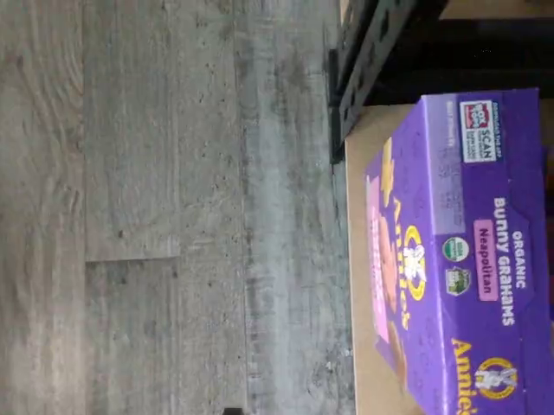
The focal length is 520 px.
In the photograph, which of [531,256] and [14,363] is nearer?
[531,256]

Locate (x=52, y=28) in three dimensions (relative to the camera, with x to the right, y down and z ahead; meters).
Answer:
(-0.219, -0.177, 0.495)

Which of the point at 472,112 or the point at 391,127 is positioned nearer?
the point at 472,112

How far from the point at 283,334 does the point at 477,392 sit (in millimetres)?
282

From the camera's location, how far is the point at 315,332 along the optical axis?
47.3 centimetres

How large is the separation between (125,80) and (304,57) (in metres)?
0.169

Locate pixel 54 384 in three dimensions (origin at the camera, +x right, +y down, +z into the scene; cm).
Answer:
(-20.2, 14.7, 46.2)

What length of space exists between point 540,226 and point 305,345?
0.299 m

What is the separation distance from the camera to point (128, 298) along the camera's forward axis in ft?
1.544

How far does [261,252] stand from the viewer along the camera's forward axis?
18.83 inches

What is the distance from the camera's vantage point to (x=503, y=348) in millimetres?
203

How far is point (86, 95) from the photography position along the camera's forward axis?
489 mm

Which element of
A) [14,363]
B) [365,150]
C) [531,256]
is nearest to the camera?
[531,256]

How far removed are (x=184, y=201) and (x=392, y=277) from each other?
0.248 m

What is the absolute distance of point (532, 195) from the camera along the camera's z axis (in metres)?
0.208

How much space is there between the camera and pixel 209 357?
46.7 centimetres

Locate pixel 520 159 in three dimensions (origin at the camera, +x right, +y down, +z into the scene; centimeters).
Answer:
(9.4, -2.3, 20.9)

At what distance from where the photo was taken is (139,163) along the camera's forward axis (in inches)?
19.03

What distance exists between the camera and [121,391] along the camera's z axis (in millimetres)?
462

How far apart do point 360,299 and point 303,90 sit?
0.683 ft

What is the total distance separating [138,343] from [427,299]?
0.320 metres

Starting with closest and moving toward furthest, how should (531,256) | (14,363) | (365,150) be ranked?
(531,256) → (365,150) → (14,363)

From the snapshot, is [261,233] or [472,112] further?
[261,233]
